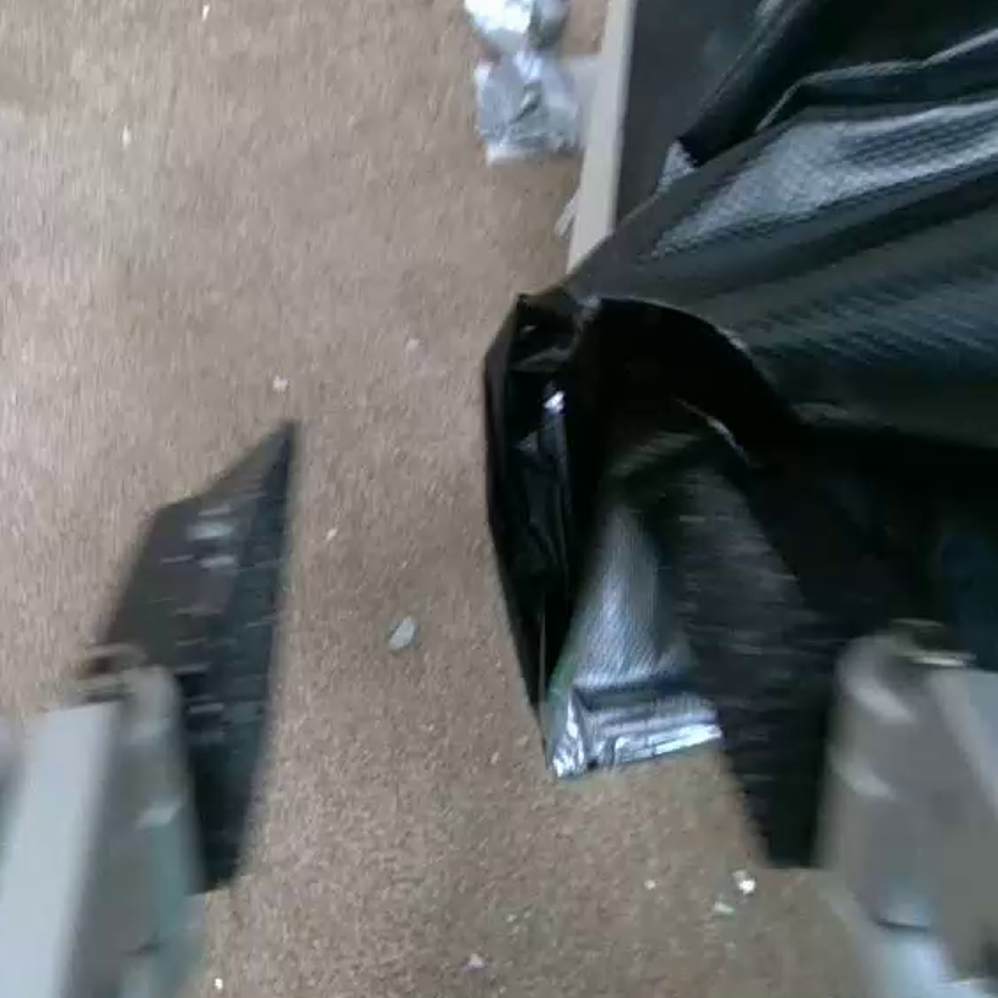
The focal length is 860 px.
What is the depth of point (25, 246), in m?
0.457
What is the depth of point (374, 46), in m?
0.510
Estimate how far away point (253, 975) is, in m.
0.351
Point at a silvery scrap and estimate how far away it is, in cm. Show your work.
Position in the image: (519, 66)
Edge pixels: (474, 70), (562, 61)
Span in the image = √((562 − 474)² + (70 − 61)²) = 88 px
Real span ≈ 5.2 cm
Distance from the camera = focal length × real span / span in the image = 860 × 5.2 / 88 = 50.8 cm
